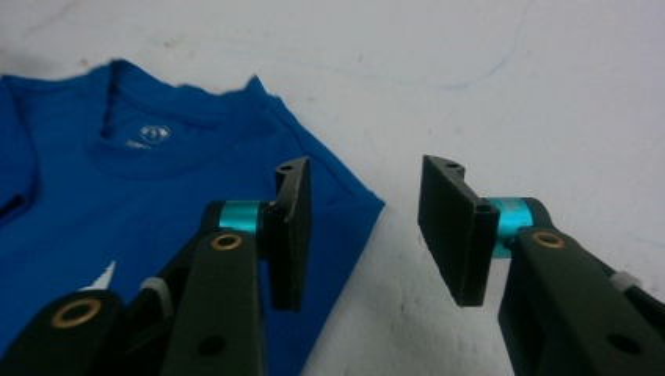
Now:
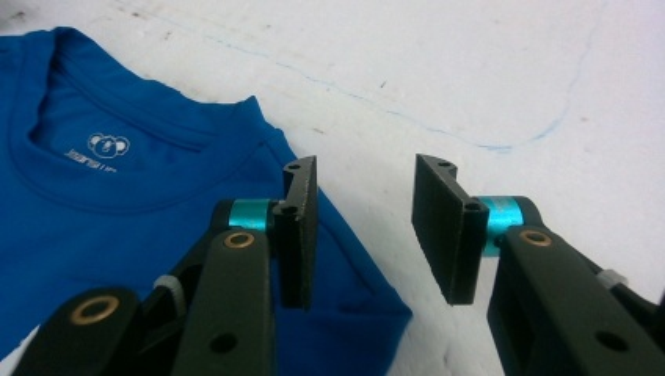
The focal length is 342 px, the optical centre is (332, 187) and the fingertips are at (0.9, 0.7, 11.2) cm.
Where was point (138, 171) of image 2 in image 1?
[177, 148]
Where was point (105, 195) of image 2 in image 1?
[155, 166]
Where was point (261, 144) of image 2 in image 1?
[264, 108]
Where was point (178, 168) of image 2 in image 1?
[204, 142]
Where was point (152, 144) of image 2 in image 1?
[186, 128]
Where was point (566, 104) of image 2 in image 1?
[514, 43]
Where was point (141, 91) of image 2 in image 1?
[174, 95]
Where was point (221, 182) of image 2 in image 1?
[238, 142]
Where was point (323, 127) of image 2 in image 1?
[315, 96]
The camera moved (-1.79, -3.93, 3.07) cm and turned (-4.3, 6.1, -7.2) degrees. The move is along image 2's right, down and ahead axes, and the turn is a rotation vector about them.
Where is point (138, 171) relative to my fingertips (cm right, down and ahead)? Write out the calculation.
In image 1: (177, 148)
Lens distortion: small
Corrected for the turn = (177, 148) rotated by (4.3, -6.1, 7.2) degrees = (137, 96)
Parallax in y = 96 − 171 = -75 px
Pixels from centre = 96 − 187 = -91 px
Depth = (focal length × move down − pixels from centre × move ahead) ÷ parallax = (342 × (-3.93) − (-91) × 3.07) ÷ (-75) = (-1344.06 − (-279.37)) ÷ (-75) = -1064.69 ÷ (-75) = 14.2 cm
Right of the camera = (x − centre x) × depth ÷ focal length = (138 − 332) × 14.2 ÷ 342 = -8.1 cm
Down from the camera = (y − centre y) × depth ÷ focal length = (171 − 187) × 14.2 ÷ 342 = -0.7 cm
Offset = (right, down, depth) − fingertips = (-8.1, -0.7, 14.2) − (0.9, 0.7, 11.2) = (-9.0, -1.4, 3.0) cm
Between the fingers? no
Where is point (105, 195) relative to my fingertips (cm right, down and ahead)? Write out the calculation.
In image 1: (155, 166)
Lens distortion: small
Corrected for the turn = (155, 166) rotated by (4.3, -6.1, 7.2) degrees = (110, 112)
Parallax in y = 112 − 195 = -83 px
Pixels from centre = 112 − 187 = -75 px
Depth = (focal length × move down − pixels from centre × move ahead) ÷ parallax = (342 × (-3.93) − (-75) × 3.07) ÷ (-83) = (-1344.06 − (-230.25)) ÷ (-83) = -1113.81 ÷ (-83) = 13.4 cm
Right of the camera = (x − centre x) × depth ÷ focal length = (105 − 332) × 13.4 ÷ 342 = -8.9 cm
Down from the camera = (y − centre y) × depth ÷ focal length = (195 − 187) × 13.4 ÷ 342 = 0.3 cm
Offset = (right, down, depth) − fingertips = (-8.9, 0.3, 13.4) − (0.9, 0.7, 11.2) = (-9.8, -0.4, 2.2) cm
Between the fingers? no
